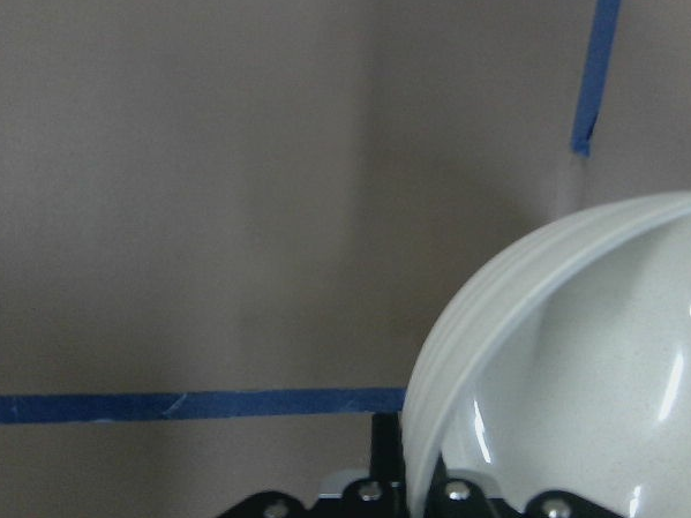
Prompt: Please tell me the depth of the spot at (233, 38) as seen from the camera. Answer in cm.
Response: About 16.1 centimetres.

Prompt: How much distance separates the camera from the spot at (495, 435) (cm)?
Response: About 18.6 centimetres.

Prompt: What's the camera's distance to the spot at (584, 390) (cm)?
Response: About 18.3 centimetres.

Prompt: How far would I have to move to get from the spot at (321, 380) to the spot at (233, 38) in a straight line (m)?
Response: About 0.117 metres.

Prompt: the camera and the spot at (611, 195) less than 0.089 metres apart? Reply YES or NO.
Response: NO.

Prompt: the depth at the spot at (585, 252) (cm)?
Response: About 12.6 centimetres.

